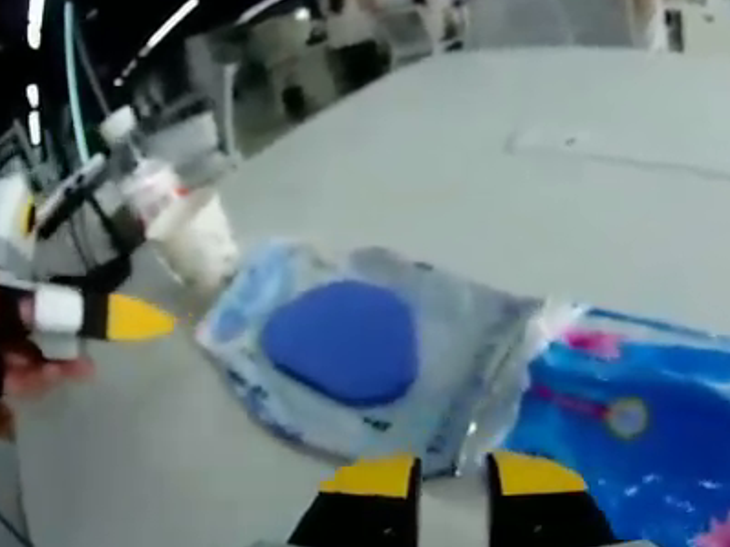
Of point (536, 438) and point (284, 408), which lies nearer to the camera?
Point (536, 438)

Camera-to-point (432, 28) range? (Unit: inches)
93.2 inches

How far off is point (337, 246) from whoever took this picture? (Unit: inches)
12.2 inches

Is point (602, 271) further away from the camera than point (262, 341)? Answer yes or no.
No

